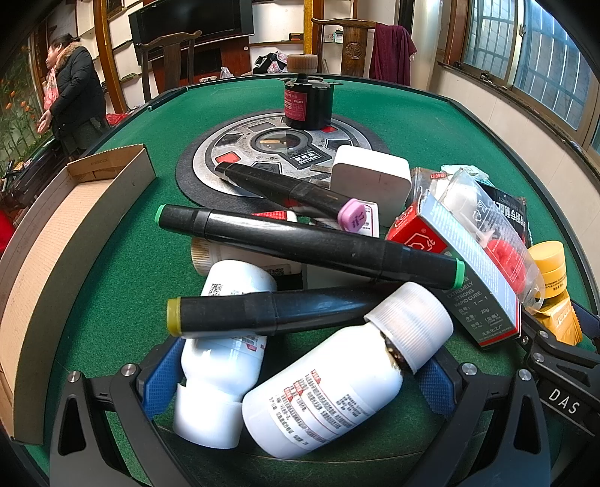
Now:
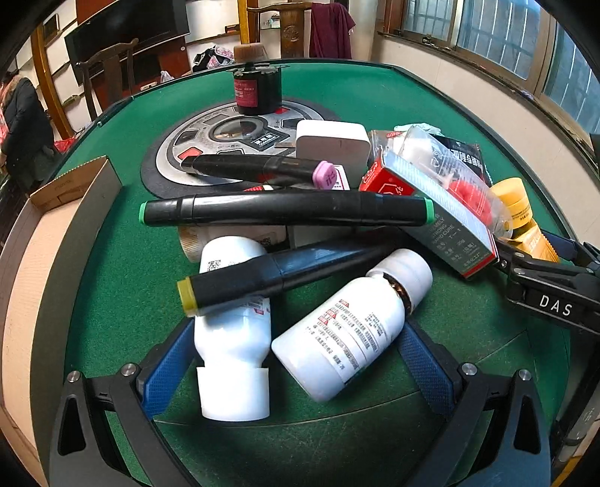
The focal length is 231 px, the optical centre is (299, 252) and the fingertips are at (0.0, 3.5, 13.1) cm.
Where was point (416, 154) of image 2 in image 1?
[458, 202]
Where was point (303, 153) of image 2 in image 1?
[338, 182]
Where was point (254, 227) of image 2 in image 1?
[266, 256]
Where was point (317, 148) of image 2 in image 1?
[353, 179]
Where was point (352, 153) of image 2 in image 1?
[390, 189]
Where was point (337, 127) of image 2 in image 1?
[379, 159]
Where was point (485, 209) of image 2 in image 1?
[520, 275]
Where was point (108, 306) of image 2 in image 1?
[114, 293]
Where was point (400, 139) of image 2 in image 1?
[444, 183]
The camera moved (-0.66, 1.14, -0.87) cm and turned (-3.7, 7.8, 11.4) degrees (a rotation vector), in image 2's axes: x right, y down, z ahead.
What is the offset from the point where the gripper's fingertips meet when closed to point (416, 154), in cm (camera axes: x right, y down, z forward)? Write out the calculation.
Match in image 1: (458, 202)
Lens distortion: too large to triangulate
Estimated depth ≈ 13.6 cm
Right of the camera ≈ 8.1 cm
Down from the camera ≈ -6.8 cm
Offset = (right, down, depth) - fingertips = (8.1, -6.8, 13.6) - (0.0, 3.5, 13.1) = (8.1, -10.3, 0.5) cm
Between the fingers? no
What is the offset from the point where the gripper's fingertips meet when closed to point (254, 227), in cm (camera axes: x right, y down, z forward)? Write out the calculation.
Match in image 1: (266, 256)
Lens distortion: small
With the camera's turn undone = (266, 256) rotated by (3.7, -7.8, -11.4) degrees = (233, 251)
Shift in y = 251 - 227 = 24 px
Pixels from centre = 251 - 252 = -1 px
Depth = (focal length · move down - pixels from centre · move ahead) / shift = (231 · 1.14 - (-1) · (-0.87)) / 24 = (263.34 - 0.87) / 24 = 262.47 / 24 = 10.9 cm
Right of the camera = (x - centre x) · depth / focal length = (254 - 299) · 10.9 / 231 = -2.1 cm
Down from the camera = (y - centre y) · depth / focal length = (227 - 252) · 10.9 / 231 = -1.2 cm
Offset = (right, down, depth) - fingertips = (-2.1, -1.2, 10.9) - (0.0, 3.5, 13.1) = (-2.1, -4.7, -2.2) cm
Between the fingers? no
